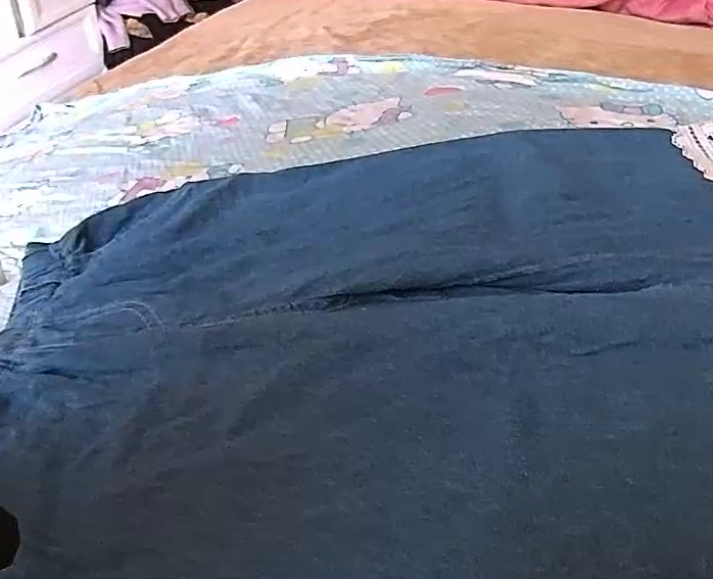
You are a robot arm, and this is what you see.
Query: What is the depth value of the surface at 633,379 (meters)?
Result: Maybe 0.216 m.
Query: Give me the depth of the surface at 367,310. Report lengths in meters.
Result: Roughly 0.277 m from the viewpoint.
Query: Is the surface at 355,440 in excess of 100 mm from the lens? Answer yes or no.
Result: Yes
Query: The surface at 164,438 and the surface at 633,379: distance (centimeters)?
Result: I'd say 19.0 cm.
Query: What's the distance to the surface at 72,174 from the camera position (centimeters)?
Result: It's 61.7 cm away.
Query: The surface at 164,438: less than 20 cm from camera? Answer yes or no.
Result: No
